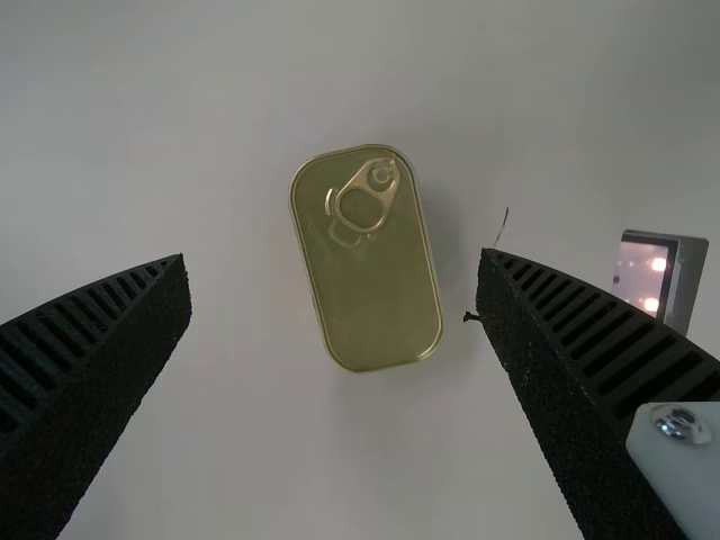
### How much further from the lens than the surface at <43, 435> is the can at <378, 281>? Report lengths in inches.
5.3 in.

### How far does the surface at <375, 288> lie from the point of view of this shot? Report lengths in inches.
7.9 in.

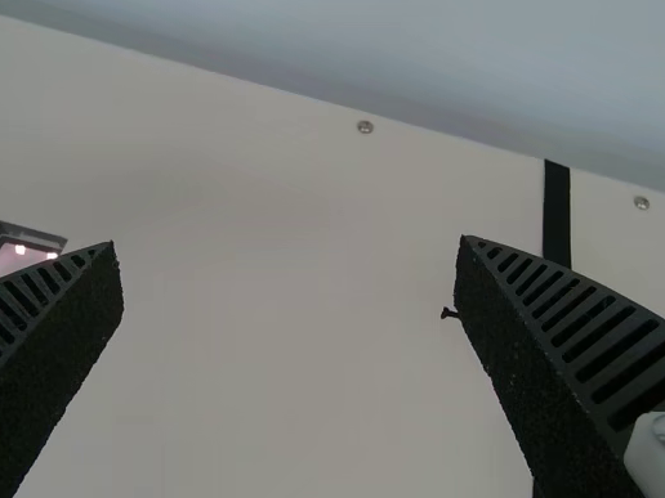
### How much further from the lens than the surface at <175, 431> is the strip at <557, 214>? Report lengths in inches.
5.0 in.

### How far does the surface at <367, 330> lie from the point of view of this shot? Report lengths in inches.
14.4 in.

